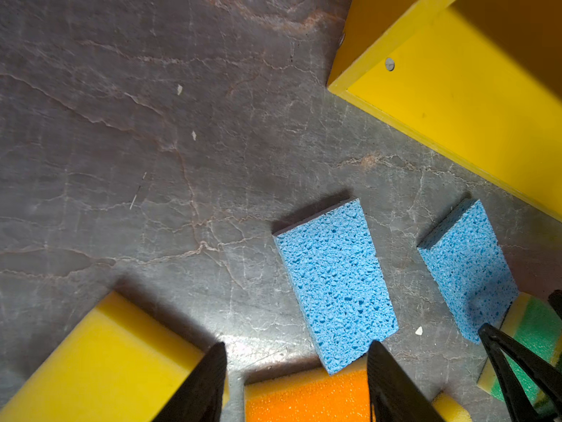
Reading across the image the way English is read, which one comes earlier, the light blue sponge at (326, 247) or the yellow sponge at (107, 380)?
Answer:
The yellow sponge.
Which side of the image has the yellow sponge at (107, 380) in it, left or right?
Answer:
Left.
